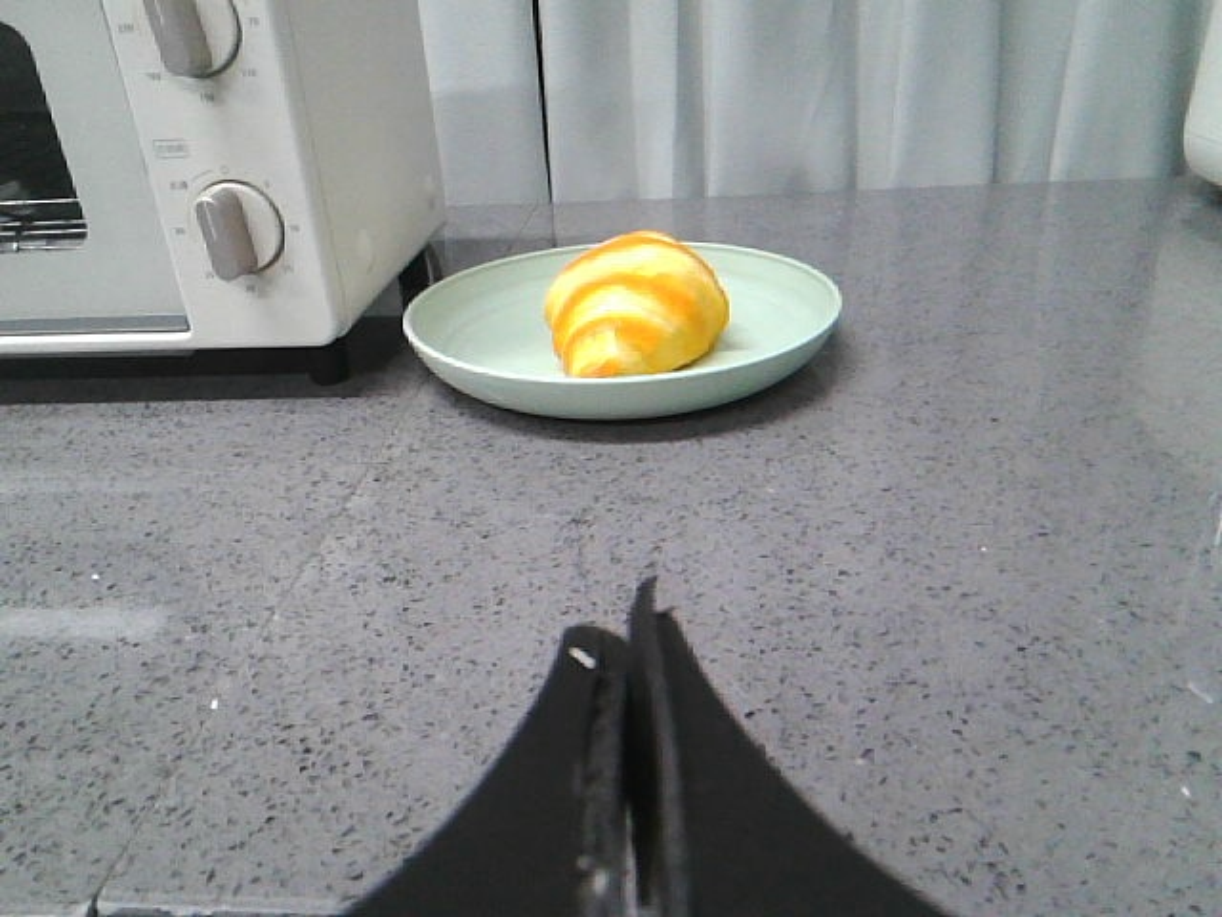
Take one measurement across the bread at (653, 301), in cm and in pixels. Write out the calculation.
True size ≈ 7.8 cm
Edge pixels: (550, 329), (721, 283)
Size in the image = √((721 − 550)² + (329 − 283)²) = 177 px
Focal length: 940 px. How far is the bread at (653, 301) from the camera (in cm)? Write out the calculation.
Depth = focal length × true size / size in the image = 940 × 7.8 / 177 = 41.4 cm
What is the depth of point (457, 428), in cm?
38.0
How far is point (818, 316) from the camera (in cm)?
42.6
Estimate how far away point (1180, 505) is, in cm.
30.0
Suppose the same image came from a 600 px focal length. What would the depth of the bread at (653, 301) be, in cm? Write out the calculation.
Depth = focal length × true size / size in the image = 600 × 7.8 / 177 = 26.4 cm
